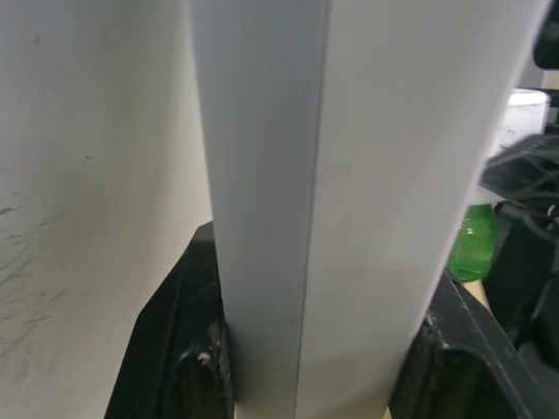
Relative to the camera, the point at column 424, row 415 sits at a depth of 6.1 cm.
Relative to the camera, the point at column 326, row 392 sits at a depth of 6.5 cm.
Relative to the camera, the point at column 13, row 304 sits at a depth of 9.4 cm.
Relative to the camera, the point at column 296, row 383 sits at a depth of 6.3 cm.
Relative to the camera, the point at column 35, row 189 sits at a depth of 8.7 cm.
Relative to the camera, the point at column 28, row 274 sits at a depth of 9.5 cm.
